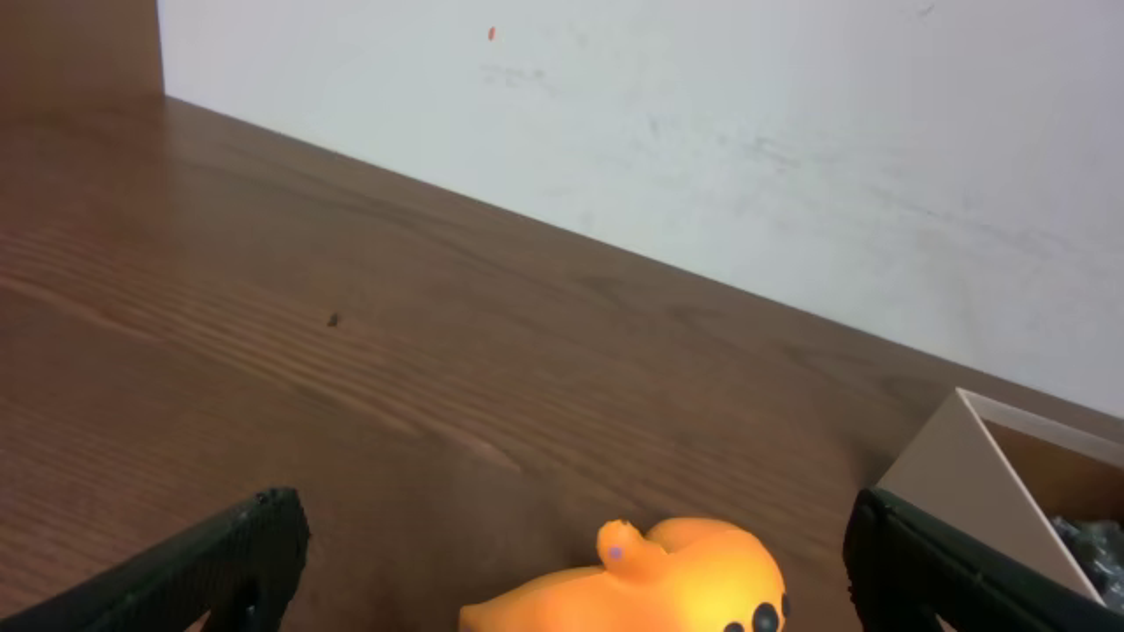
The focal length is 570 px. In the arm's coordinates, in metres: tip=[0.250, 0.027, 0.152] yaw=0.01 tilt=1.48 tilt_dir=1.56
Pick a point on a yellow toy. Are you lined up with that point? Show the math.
Yellow toy: at (689, 580)
Spot straight below the gripper: below the picture
Error right in the picture ≈ 0.078 m
Error up in the picture ≈ 0.066 m
Picture right, in the arm's axes = (cos(yaw), sin(yaw)) = (cos(0.01), sin(0.01)) = (1.000, 0.010)
Picture up, in the arm's axes = (-sin(yaw), cos(yaw)) = (-0.010, 1.000)
Move = error right × picture right + error up × picture up = 0.078 × (1.000, 0.010) + 0.066 × (-0.010, 1.000) = (0.077, 0.067) m
New position = tip + move = (0.250, 0.027) + (0.077, 0.067) = (0.327, 0.094) m
Distance to move = √(0.077² + 0.067²) = 0.102 m
Lined up (within 0.02 m)? 0.102 ≥ 0.02, so no
